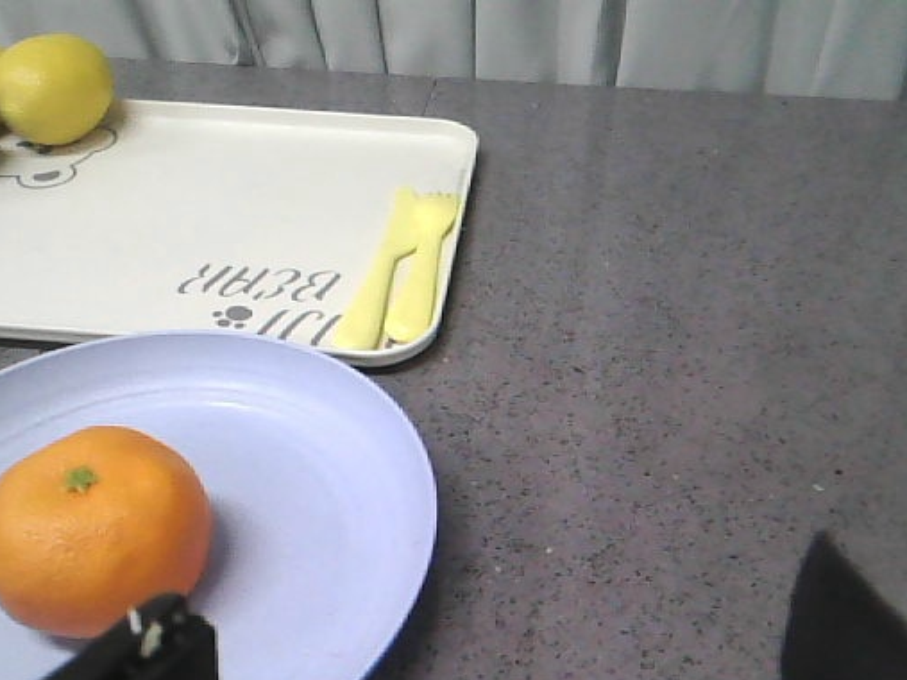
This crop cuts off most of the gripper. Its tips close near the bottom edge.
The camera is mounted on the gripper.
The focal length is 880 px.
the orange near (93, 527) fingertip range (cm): 20.9
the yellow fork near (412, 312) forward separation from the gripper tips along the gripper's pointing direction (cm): 34.7
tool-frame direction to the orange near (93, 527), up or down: down
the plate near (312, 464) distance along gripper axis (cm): 24.5
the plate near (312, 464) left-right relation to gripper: left
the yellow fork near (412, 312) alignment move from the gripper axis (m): 0.038 left, 0.042 down
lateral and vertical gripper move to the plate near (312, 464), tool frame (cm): 7.5 left, 8.3 down
